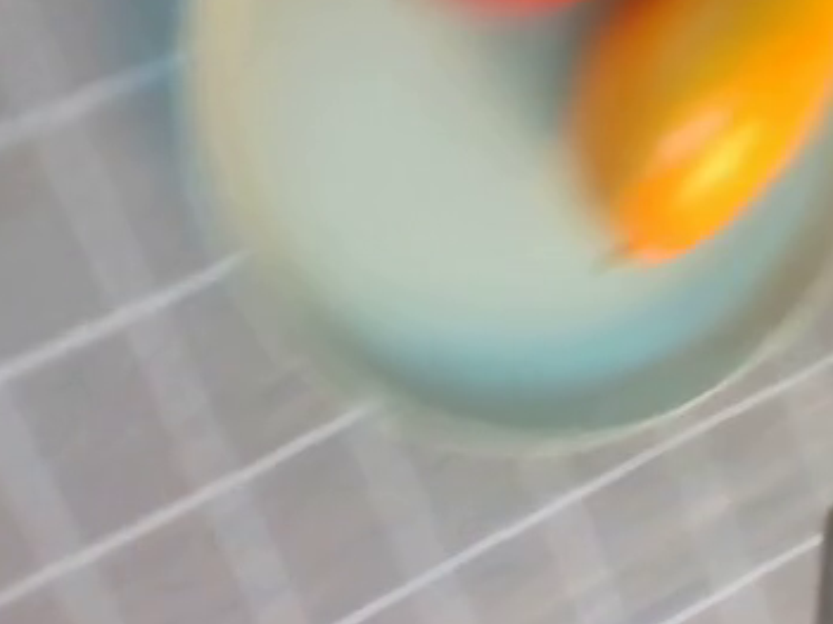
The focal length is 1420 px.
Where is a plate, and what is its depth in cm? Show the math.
Location: (378, 122)
Edge pixels: (335, 376), (556, 16)
Apparent size = √((556 - 335)² + (376 - 16)²) = 422 px
Actual size ≈ 10.9 cm
Depth = focal length · actual size / apparent size = 1420 · 10.9 / 422 = 36.7 cm
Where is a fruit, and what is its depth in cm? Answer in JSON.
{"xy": [727, 51], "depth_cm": 33.5}
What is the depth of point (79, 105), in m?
0.333
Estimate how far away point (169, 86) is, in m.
0.340
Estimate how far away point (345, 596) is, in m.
0.381
